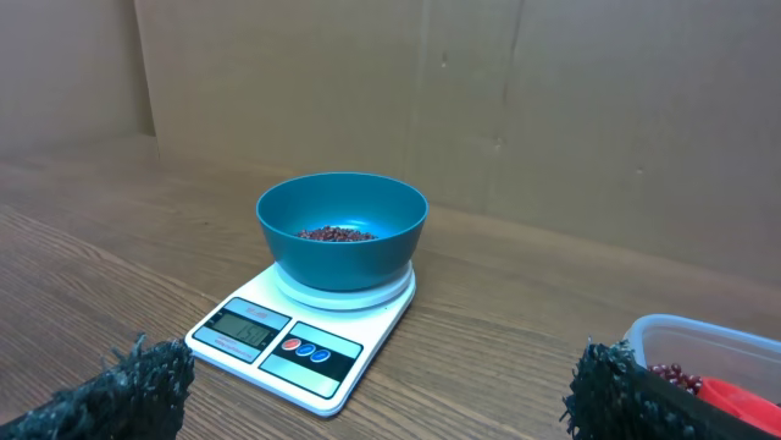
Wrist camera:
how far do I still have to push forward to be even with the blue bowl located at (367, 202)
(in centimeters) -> 36.1 cm
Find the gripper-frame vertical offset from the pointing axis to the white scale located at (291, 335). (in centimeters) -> Down: 16.0 cm
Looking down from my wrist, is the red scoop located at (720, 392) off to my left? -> No
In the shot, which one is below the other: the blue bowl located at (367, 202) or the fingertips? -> The fingertips
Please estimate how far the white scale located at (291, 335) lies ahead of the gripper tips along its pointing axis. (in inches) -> 7.6 in
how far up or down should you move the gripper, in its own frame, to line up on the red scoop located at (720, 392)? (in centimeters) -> Down: 15.0 cm
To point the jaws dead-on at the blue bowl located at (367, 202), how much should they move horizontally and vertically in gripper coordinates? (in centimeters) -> Left: 2.5 cm, then down: 10.6 cm
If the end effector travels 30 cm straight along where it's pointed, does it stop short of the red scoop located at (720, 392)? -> No
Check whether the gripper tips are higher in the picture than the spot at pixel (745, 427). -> Yes
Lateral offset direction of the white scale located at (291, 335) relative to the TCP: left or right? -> Left
